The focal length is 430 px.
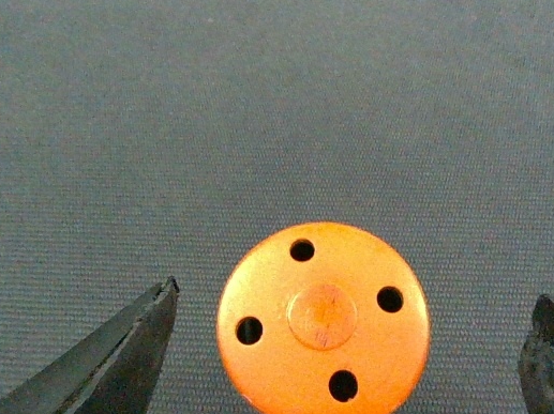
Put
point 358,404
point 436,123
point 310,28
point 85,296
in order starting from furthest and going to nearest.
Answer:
point 310,28 → point 436,123 → point 85,296 → point 358,404

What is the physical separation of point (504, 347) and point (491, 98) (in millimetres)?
132

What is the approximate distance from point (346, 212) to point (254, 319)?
0.11 m

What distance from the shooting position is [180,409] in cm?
15.7

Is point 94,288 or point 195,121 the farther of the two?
point 195,121

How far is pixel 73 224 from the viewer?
0.20 metres

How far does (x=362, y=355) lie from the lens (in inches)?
3.36

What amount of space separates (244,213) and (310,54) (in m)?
0.11

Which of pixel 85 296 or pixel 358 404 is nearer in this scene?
pixel 358 404

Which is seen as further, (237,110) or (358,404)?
(237,110)

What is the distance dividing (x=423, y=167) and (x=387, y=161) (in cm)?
1.8

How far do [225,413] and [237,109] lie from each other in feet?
0.48

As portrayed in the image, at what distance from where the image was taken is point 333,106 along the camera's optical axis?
227mm

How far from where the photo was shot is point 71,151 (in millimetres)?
221

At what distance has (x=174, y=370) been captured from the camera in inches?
6.44

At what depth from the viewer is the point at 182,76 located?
0.807 ft

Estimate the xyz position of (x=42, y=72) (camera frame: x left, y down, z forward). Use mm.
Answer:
(136, -79, 255)

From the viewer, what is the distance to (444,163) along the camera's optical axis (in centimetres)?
20.4

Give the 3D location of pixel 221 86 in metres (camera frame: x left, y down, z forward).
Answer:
(0.031, -0.067, 0.240)

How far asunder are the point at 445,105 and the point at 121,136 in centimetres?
17.0

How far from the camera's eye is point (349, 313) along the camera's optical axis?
0.293 ft

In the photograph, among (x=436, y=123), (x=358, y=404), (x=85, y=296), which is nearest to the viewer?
(x=358, y=404)

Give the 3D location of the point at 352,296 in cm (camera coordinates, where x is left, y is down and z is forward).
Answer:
(-1.6, 1.9, 9.1)
